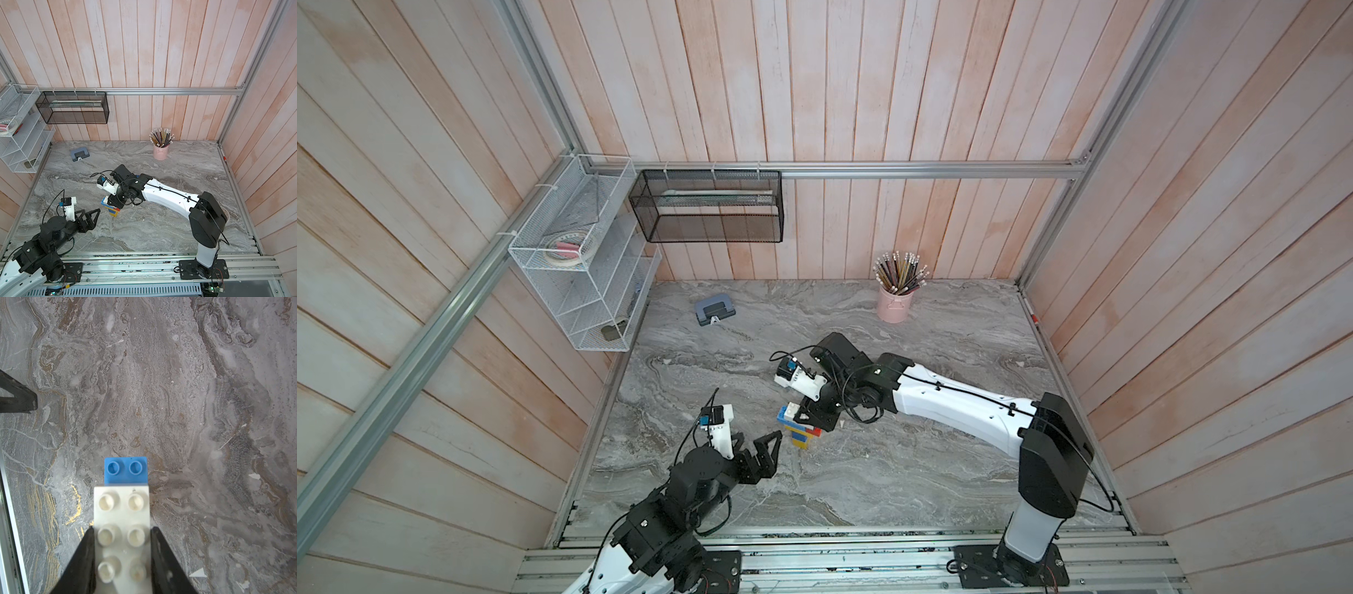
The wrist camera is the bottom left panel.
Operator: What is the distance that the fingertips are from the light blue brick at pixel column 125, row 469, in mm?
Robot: Close to 38 millimetres.
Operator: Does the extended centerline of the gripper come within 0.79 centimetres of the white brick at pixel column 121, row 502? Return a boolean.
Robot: false
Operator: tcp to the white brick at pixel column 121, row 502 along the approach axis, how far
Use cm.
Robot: The white brick at pixel column 121, row 502 is 0.7 centimetres ahead.
